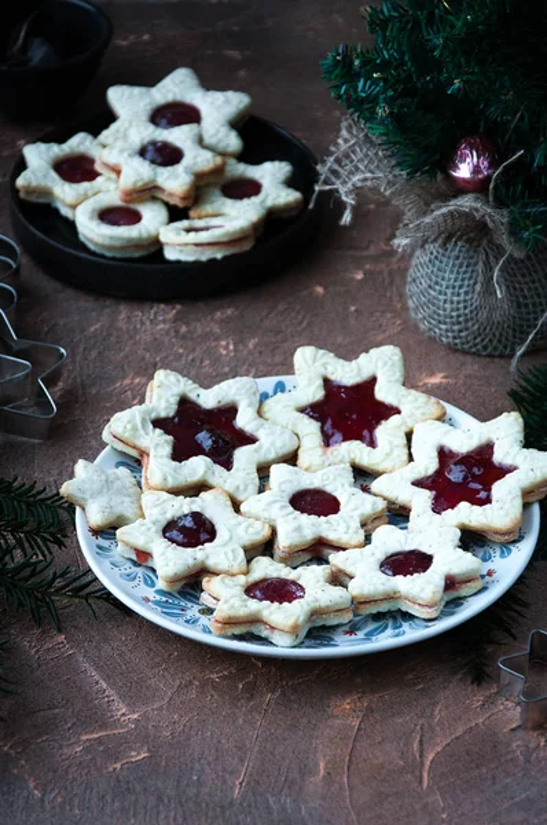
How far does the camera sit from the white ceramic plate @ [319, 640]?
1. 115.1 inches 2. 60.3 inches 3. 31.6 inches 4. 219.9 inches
3
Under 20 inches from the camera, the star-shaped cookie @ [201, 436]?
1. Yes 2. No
2
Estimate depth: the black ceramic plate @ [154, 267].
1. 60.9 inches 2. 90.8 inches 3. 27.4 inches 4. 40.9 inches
4
